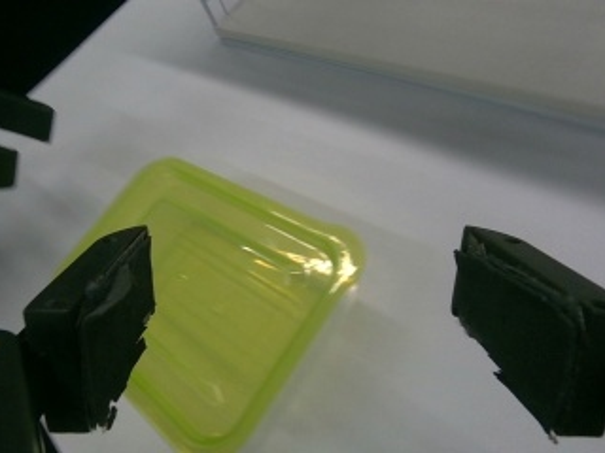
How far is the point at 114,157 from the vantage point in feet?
1.10

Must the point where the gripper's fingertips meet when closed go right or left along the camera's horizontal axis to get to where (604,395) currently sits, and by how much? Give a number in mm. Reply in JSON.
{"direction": "right", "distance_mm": 50}

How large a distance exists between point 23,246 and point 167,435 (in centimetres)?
21.0

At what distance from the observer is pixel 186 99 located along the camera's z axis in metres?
0.35

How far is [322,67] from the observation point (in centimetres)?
31.6

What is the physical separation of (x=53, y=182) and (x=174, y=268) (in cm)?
17.3

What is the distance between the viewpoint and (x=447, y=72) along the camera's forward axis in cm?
25.9

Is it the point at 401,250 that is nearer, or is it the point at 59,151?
the point at 401,250

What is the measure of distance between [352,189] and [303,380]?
114 mm

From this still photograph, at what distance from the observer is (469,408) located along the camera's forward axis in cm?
17.9

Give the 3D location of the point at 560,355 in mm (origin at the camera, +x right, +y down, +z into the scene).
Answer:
(43, 21, 71)

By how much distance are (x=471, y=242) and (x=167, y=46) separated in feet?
1.30

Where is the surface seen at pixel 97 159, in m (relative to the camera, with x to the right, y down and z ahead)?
(-0.178, -0.058, 0.342)

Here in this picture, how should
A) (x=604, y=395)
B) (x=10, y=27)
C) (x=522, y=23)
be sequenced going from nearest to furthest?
(x=604, y=395) → (x=522, y=23) → (x=10, y=27)

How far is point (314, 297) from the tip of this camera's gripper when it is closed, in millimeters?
116

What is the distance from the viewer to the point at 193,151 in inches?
12.27

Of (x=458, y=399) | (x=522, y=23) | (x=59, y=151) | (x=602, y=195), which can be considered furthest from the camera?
(x=59, y=151)

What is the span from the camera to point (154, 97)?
362 millimetres

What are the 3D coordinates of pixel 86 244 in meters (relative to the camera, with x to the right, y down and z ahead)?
(-0.162, 0.013, 0.293)

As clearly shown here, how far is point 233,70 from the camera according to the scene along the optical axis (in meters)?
0.35

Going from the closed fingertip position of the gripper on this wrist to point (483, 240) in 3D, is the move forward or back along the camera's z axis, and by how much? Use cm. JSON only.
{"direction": "back", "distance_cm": 2.1}

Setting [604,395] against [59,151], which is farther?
[59,151]

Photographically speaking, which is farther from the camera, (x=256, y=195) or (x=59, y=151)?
(x=59, y=151)

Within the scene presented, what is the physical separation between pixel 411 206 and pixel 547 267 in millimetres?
157

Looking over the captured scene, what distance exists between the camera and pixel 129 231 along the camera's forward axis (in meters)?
0.09

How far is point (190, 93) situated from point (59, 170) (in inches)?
5.38

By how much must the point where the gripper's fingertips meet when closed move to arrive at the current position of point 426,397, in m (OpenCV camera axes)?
(0.055, 0.067, 0.073)
